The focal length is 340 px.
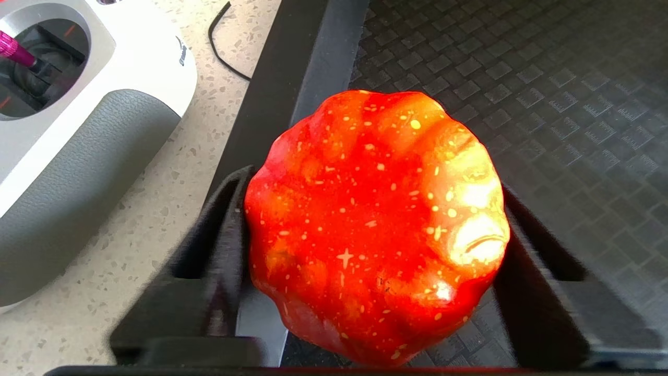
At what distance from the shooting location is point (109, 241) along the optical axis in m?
0.20
